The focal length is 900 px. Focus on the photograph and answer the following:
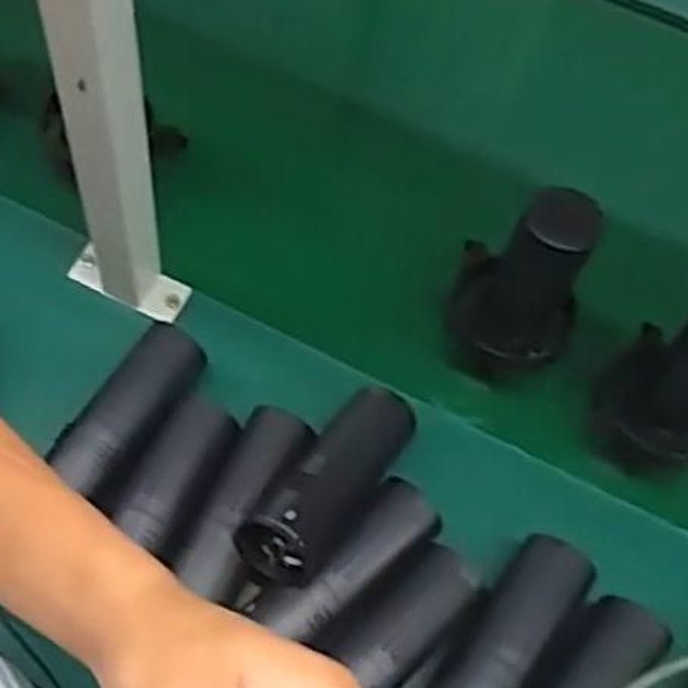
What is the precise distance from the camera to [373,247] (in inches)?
33.55

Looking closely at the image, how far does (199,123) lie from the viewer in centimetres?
85.0

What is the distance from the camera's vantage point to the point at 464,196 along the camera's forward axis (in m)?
0.868

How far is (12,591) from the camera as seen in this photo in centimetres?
33.0

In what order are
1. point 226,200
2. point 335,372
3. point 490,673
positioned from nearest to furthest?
point 490,673 < point 335,372 < point 226,200

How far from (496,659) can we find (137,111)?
0.428 meters

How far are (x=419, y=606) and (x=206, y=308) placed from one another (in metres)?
0.303

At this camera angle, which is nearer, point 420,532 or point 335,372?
point 420,532

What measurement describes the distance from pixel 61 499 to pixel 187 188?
0.545 meters

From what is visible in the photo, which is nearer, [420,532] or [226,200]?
[420,532]

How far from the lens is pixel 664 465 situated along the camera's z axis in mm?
737

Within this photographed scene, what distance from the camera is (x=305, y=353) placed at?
0.746 meters

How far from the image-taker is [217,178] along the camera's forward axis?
2.781 feet

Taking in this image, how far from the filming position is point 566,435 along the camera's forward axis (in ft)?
2.511

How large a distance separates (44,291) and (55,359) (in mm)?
60

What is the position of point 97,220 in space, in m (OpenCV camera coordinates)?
(-0.189, -0.092, 0.680)

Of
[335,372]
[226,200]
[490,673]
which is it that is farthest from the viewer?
[226,200]

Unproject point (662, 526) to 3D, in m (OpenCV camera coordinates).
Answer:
(0.239, 0.143, 0.715)

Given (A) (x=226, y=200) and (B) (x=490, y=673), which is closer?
(B) (x=490, y=673)

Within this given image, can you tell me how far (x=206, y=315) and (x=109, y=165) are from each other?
187 millimetres

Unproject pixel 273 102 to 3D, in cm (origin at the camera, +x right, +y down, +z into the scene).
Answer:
(-7.1, -22.1, 87.1)

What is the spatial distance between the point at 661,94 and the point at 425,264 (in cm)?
39.2

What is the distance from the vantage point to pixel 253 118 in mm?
862
